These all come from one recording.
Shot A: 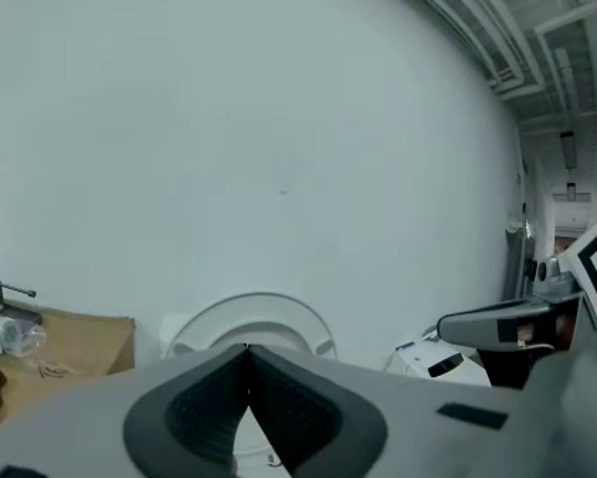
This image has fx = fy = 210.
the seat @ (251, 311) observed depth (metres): 0.363
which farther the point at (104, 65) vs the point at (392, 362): point at (392, 362)
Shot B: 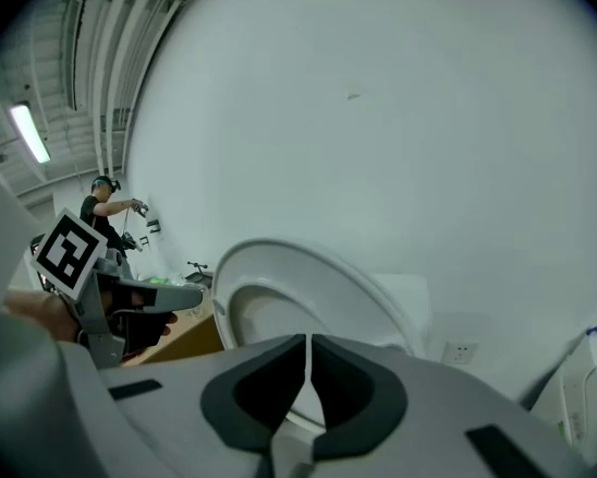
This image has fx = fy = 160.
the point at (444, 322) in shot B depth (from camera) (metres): 0.264
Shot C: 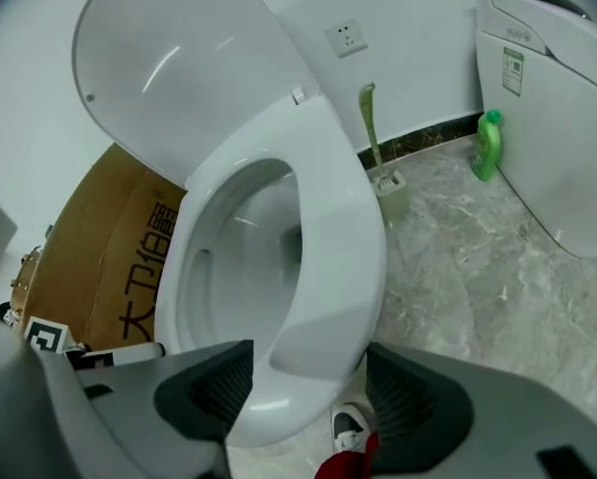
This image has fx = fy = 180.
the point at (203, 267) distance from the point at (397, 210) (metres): 0.526
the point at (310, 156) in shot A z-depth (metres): 0.645
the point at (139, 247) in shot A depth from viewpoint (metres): 0.440
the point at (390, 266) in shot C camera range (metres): 0.460
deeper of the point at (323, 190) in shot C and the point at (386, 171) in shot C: point at (386, 171) in shot C
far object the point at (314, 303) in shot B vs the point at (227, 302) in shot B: point at (227, 302) in shot B
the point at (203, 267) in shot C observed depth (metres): 0.316
